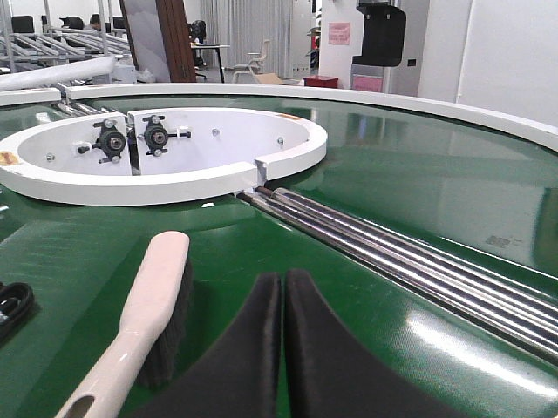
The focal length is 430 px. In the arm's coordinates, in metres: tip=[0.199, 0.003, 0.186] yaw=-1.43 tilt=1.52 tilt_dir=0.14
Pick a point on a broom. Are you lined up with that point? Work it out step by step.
Broom: at (155, 305)
Going straight down, the gripper lands: below the picture
Error right in the picture ~ -0.085 m
Error up in the picture ~ 0.158 m
Picture right, in the arm's axes = (cos(yaw), sin(yaw)) = (cos(-1.43), sin(-1.43)) = (0.140, -0.990)
Picture up, in the arm's axes = (-sin(yaw), cos(yaw)) = (0.990, 0.140)
Move = error right * picture right + error up * picture up = -0.085 * (0.140, -0.990) + 0.158 * (0.990, 0.140) = (0.145, 0.106) m
New position = tip + move = (0.199, 0.003) + (0.145, 0.106) = (0.344, 0.109) m
Length of the move = sqrt(0.145**2 + 0.106**2) = 0.180 m
Lined up (within 0.02 m)? 0.180 >= 0.02, so no
